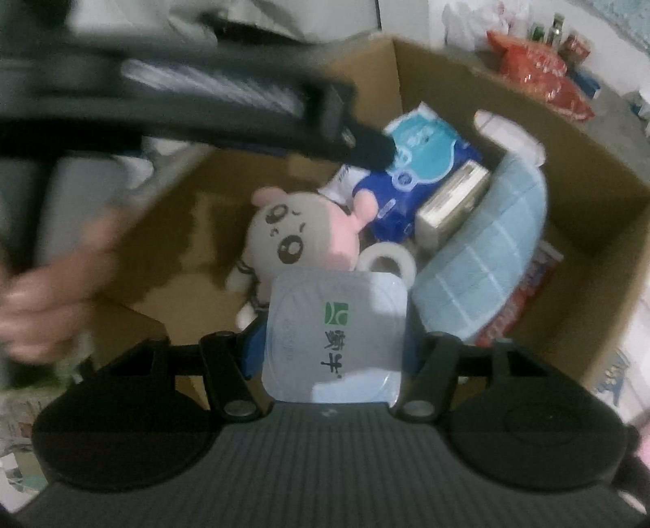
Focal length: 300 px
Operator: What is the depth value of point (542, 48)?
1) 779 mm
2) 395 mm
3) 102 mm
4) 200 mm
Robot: 1) 779 mm
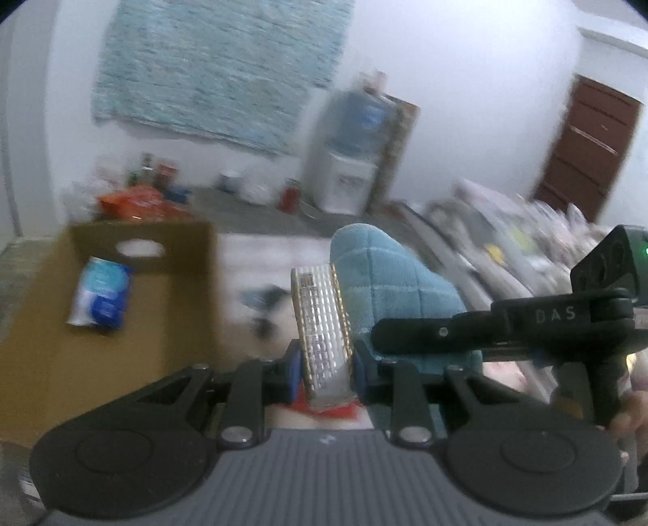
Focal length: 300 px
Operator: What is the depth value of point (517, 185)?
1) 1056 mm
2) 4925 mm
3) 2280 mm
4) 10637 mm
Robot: 3) 2280 mm
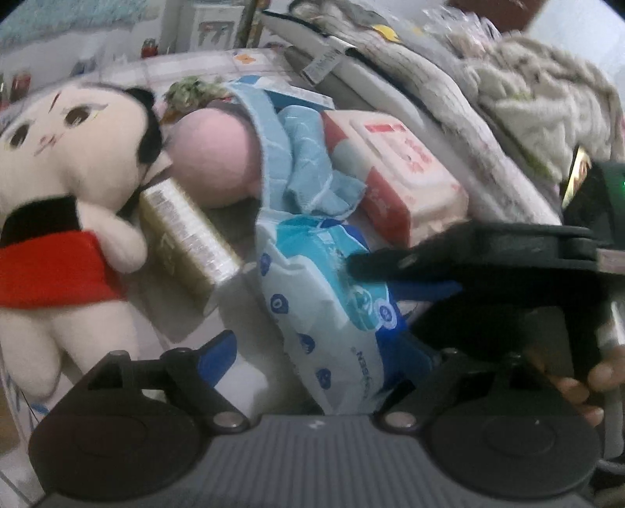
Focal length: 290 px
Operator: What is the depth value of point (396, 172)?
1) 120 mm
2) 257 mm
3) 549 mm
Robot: 2) 257 mm
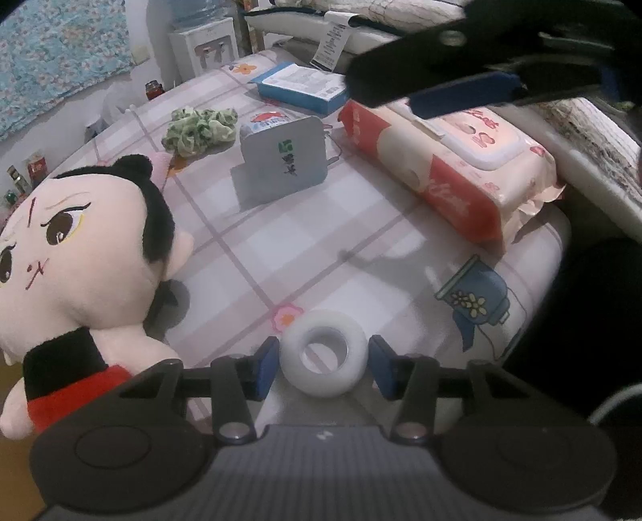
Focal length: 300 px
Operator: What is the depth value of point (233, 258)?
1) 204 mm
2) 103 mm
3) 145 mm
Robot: 1) 204 mm
